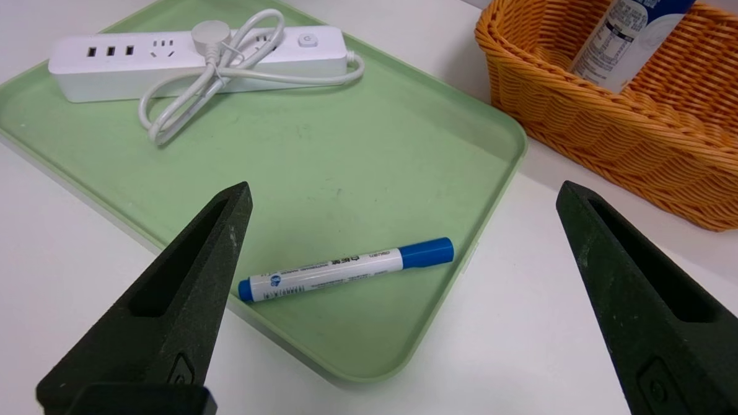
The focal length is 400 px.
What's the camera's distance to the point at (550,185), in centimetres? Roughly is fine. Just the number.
34
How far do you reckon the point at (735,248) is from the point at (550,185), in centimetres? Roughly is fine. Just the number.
15
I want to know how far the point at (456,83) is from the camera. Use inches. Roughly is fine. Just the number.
16
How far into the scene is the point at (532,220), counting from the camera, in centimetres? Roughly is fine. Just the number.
32
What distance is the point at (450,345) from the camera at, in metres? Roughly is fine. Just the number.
0.26
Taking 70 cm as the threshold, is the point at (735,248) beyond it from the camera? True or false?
False
